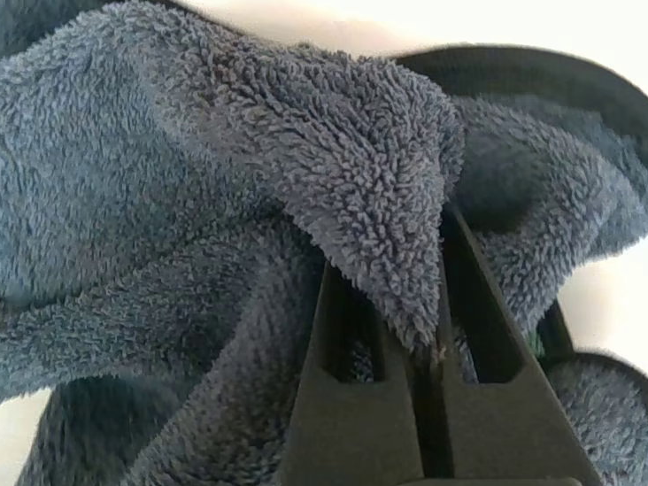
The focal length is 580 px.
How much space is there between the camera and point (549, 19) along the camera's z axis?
14.2 centimetres

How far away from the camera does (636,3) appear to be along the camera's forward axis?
0.448 feet

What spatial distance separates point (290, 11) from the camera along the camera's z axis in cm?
14.8

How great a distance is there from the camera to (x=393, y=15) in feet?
0.480

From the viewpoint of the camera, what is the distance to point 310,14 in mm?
148

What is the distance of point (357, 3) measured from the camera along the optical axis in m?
0.146
